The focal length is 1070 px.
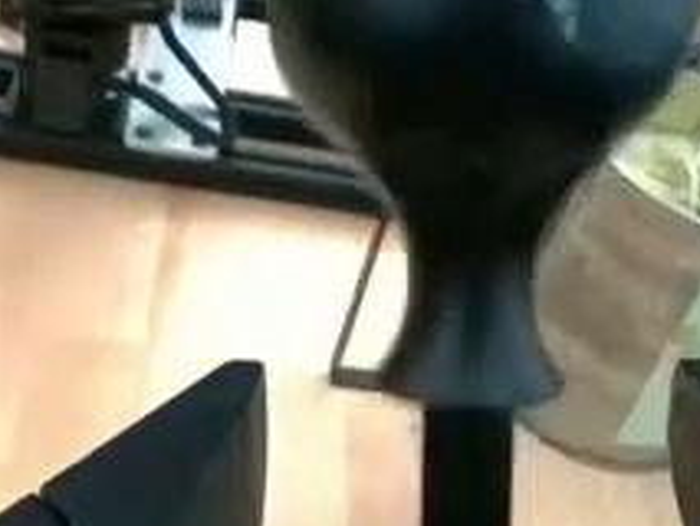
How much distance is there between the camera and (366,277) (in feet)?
1.837

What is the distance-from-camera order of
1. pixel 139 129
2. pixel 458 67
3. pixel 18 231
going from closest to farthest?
pixel 458 67 → pixel 18 231 → pixel 139 129

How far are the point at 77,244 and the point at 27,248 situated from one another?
0.024 m

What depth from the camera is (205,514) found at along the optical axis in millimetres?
80

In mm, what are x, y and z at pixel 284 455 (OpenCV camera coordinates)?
(-29, 84, 470)

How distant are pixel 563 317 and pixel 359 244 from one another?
0.302m

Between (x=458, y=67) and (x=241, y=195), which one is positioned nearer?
(x=458, y=67)

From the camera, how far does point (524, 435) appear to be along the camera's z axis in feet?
1.020

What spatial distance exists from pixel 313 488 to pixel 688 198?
238mm

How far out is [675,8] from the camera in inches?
2.04

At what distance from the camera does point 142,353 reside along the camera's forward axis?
0.495m

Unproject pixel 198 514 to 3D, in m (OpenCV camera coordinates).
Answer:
(-0.011, 0.018, 0.079)

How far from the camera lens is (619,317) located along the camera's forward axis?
0.908 ft

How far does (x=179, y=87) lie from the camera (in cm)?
61.2

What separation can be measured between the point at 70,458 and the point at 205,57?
0.938ft

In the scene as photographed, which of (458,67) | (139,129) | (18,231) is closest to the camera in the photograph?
(458,67)

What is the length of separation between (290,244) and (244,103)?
10.4cm

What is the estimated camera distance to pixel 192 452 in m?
0.082

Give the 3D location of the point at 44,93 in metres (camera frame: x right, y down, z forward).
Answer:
(-0.161, -0.089, 0.556)

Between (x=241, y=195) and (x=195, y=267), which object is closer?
(x=195, y=267)

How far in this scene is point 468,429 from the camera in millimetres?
62

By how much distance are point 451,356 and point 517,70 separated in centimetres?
1.9

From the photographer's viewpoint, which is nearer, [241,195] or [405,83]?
[405,83]
